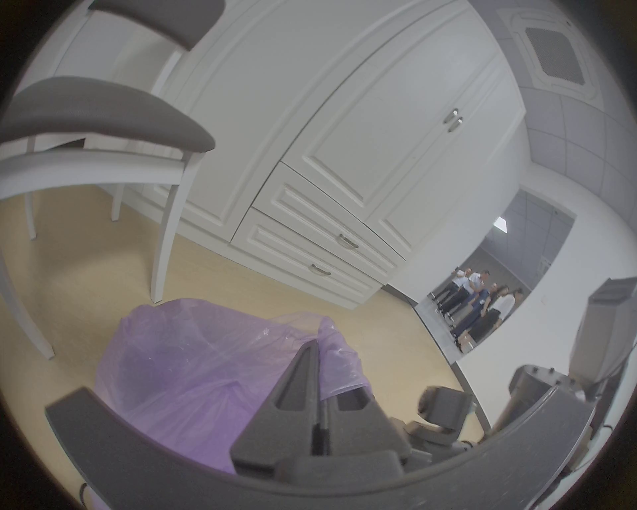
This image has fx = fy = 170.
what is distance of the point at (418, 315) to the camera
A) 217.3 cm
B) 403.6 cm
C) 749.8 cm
A) 217.3 cm

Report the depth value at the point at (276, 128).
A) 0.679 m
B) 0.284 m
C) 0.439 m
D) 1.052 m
C) 0.439 m

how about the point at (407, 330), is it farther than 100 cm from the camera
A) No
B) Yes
B) Yes

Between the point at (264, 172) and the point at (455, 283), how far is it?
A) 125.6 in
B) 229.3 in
B) 229.3 in

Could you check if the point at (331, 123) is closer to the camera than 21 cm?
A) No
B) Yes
A) No

